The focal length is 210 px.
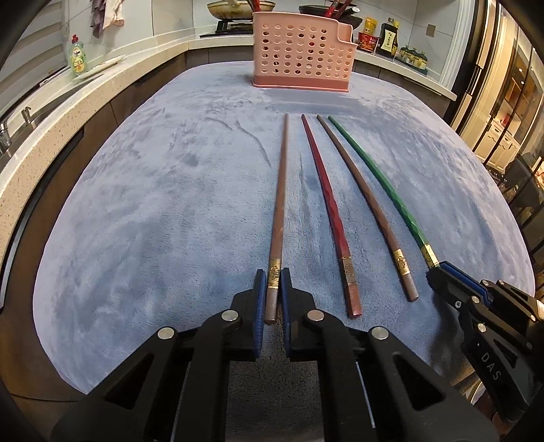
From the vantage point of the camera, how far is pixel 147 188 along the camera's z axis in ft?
0.531

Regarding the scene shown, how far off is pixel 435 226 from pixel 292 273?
0.481ft

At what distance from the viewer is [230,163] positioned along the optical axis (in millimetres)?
184

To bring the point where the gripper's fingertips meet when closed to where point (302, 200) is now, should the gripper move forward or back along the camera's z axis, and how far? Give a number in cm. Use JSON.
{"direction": "forward", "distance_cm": 3.2}

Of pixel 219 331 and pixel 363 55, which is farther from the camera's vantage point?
pixel 363 55

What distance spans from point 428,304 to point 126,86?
55.9 centimetres

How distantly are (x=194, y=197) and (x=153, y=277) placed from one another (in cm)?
7.1

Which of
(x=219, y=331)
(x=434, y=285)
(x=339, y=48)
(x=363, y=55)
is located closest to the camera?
(x=219, y=331)

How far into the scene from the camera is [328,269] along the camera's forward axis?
129 millimetres

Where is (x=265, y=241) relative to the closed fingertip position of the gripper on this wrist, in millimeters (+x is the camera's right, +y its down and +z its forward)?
(-5, -21, 8)

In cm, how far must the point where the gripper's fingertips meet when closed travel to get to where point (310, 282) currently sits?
2.5

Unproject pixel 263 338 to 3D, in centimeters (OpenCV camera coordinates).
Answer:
(-0.5, 6.6, 10.3)

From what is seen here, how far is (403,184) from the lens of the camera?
18.4 centimetres

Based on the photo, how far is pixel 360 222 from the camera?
15.2cm

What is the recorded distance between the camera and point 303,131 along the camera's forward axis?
0.732 feet

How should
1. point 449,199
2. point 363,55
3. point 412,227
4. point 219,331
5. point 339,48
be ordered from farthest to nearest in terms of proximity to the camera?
point 363,55 → point 339,48 → point 449,199 → point 412,227 → point 219,331

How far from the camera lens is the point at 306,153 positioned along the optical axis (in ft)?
0.650

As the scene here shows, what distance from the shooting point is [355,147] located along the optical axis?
20.9 cm

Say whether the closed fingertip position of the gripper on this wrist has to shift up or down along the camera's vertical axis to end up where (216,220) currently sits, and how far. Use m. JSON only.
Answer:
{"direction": "up", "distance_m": 0.035}

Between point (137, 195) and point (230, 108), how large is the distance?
0.174 metres

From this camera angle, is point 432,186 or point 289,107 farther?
point 289,107

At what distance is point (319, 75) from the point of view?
0.984ft

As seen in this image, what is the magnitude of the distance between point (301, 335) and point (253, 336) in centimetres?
1.9

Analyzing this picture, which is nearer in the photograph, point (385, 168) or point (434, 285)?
point (434, 285)

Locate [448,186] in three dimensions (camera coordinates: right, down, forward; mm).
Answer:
(221, -43, 191)

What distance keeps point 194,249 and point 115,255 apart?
0.067m

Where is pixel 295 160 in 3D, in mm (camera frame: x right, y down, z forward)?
(22, -57, 190)
